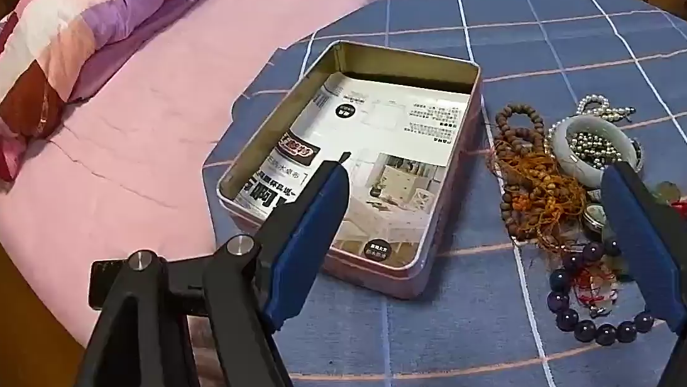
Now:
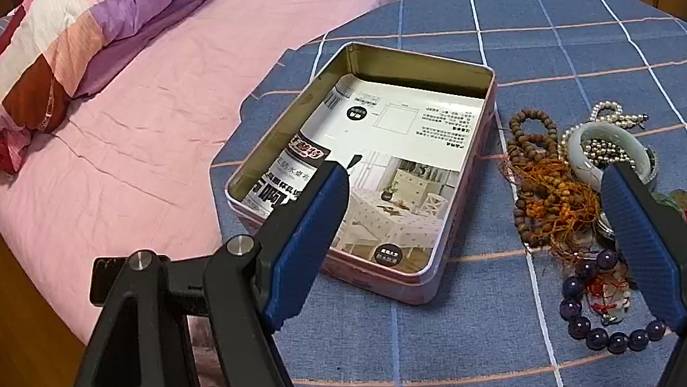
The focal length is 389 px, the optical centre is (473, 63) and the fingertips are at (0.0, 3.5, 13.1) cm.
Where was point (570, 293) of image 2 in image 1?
[557, 285]
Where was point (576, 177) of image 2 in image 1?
[562, 171]
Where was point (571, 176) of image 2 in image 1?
[557, 169]
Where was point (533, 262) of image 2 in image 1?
[520, 255]
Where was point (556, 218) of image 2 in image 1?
[542, 211]
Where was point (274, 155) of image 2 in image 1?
[264, 154]
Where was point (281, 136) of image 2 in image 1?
[271, 135]
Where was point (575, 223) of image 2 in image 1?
[561, 215]
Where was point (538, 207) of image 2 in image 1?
[524, 200]
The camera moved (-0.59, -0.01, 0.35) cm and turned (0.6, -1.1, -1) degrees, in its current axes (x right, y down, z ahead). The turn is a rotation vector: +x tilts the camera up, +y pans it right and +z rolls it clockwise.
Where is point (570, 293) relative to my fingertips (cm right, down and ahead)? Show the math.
Same point in image 1: (557, 285)
Lens distortion: too large to triangulate
Depth ≈ 21.0 cm
Right of the camera ≈ 6.1 cm
Down from the camera ≈ 14.6 cm
Offset = (right, down, depth) − fingertips = (6.1, 14.6, 21.0) − (0.0, 3.5, 13.1) = (6.1, 11.1, 7.9) cm
Would closing now pinch that exact spot? no
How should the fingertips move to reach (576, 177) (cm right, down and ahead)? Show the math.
Same point in image 1: (562, 171)
Lens distortion: small
With the camera's turn undone = (562, 171) rotated by (-0.6, 1.1, 1) degrees = (568, 178)
Shift in x = 568 − 576 = -8 px, too small to triangulate
Depth ≈ 27.3 cm
Right of the camera ≈ 7.7 cm
Down from the camera ≈ 8.5 cm
Offset = (right, down, depth) − fingertips = (7.7, 8.5, 27.3) − (0.0, 3.5, 13.1) = (7.7, 5.0, 14.2) cm
Would closing now pinch that exact spot? no
